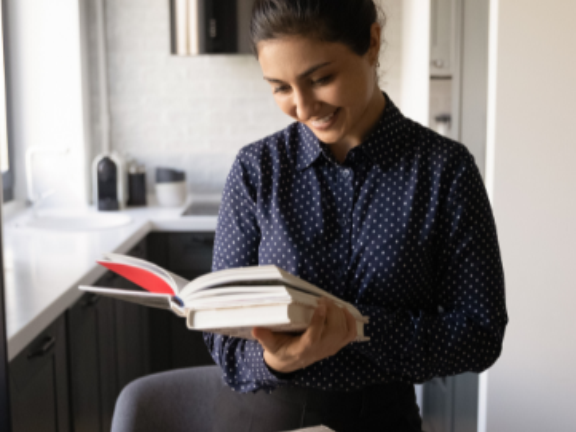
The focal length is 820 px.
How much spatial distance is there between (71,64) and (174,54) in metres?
0.47

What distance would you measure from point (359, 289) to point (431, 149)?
0.24 metres

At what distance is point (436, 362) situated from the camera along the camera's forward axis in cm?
118

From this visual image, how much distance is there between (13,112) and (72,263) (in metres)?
1.49

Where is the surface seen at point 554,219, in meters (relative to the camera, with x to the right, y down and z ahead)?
(0.60, 0.01, 1.84)

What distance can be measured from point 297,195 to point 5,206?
2.59 metres

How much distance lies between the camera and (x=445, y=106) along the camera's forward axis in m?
2.71

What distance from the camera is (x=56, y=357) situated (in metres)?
2.13

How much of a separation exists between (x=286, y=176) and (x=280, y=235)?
4.0 inches

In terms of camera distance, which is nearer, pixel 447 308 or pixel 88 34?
pixel 447 308

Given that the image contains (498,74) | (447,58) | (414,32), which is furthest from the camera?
(414,32)

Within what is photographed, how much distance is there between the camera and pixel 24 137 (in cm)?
379

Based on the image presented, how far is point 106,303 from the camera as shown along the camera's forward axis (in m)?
2.71

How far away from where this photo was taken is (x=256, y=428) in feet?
4.28

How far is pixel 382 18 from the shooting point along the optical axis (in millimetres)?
1378

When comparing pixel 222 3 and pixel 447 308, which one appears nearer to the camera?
pixel 447 308

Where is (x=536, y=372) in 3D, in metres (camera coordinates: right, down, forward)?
(0.57, 0.36, 1.89)

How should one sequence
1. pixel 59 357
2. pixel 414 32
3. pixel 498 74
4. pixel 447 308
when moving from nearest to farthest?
pixel 447 308 → pixel 498 74 → pixel 59 357 → pixel 414 32

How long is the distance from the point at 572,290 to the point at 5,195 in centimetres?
266

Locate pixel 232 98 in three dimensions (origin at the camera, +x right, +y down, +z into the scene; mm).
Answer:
(-274, -579, 4036)

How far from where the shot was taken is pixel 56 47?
373cm

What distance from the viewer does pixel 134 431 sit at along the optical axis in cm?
138

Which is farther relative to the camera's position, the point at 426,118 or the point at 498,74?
the point at 426,118
